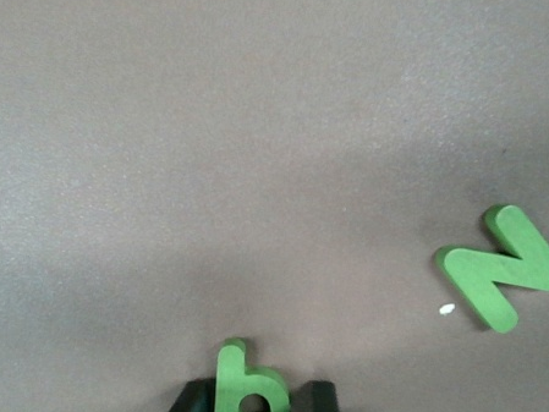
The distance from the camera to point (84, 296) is 15.2 cm.
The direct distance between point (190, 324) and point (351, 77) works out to 9.3 cm.
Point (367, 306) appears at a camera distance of 15.0 cm.
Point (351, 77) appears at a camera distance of 14.9 cm.
